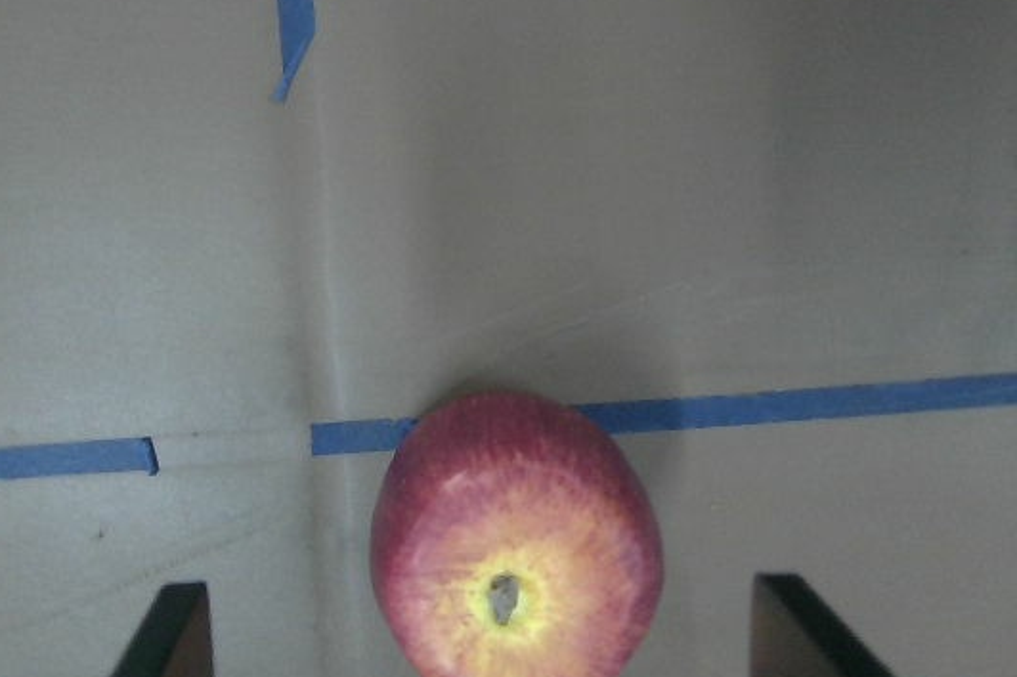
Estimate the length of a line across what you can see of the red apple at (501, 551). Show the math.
Physical size ~ 7.1 cm
Edge pixels: (376, 510), (657, 604)
Size in the image = sqrt((657 - 376)**2 + (604 - 510)**2) = 296 px
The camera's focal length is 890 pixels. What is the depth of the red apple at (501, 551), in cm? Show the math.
Distance = focal length * physical size / size in the image = 890 * 7.1 / 296 = 21.3 cm
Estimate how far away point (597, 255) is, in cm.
25.8
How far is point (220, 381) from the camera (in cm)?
26.1
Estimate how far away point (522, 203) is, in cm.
25.6
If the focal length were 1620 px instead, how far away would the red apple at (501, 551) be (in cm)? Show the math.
Distance = focal length * physical size / size in the image = 1620 * 7.1 / 296 = 38.9 cm
